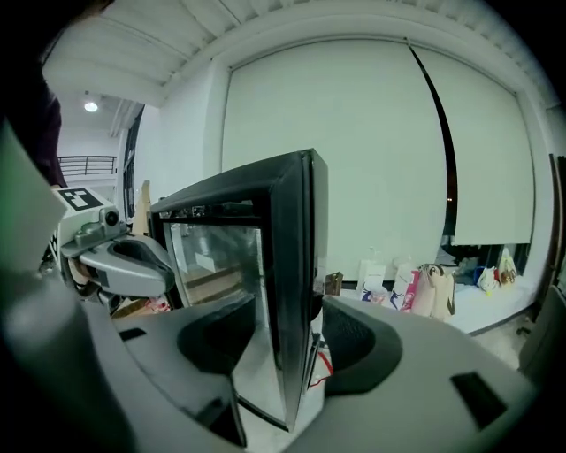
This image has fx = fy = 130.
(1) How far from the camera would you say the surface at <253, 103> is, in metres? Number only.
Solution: 0.88
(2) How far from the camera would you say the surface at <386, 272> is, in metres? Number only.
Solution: 0.81
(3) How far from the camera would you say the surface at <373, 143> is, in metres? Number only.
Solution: 0.70
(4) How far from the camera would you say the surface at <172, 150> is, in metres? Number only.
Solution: 1.09
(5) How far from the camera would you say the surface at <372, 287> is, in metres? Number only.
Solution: 0.75
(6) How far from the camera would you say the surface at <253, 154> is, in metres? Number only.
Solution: 0.96
